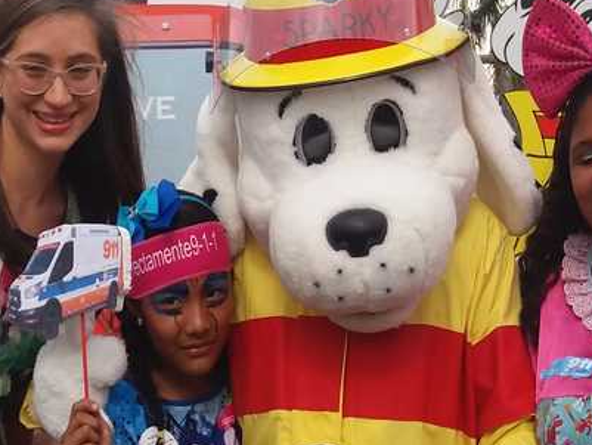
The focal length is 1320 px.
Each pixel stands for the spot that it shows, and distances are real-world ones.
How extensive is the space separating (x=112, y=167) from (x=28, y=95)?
0.32 metres

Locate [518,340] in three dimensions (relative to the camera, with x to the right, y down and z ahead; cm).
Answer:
(46, 24, 273)

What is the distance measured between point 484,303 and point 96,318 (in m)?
0.81

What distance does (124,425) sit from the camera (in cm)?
274

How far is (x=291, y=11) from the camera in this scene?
278 centimetres

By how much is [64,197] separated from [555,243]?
105 centimetres

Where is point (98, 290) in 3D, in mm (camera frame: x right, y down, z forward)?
(-376, 129, 2507)

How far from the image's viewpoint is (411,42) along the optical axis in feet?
9.04

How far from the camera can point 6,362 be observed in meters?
2.67

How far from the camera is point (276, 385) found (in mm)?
2752

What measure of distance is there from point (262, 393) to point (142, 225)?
43cm

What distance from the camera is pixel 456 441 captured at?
8.91 feet

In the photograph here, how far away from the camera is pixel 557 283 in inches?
108

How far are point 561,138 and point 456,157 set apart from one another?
225 millimetres

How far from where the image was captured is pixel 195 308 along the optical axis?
8.96 feet

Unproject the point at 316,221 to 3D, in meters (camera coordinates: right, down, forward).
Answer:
(0.04, 0.00, 2.56)

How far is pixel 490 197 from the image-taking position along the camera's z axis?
2.92 metres

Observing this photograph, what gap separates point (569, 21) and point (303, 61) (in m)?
0.55
